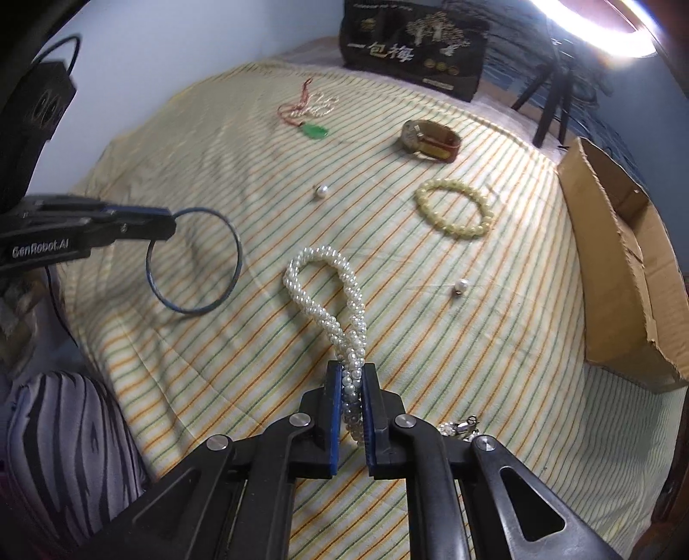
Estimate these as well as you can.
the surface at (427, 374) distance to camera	13.9 cm
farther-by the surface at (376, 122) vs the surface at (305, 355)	9.6 cm
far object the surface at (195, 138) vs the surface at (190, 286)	The surface at (195, 138)
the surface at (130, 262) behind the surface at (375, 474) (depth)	10.6 cm
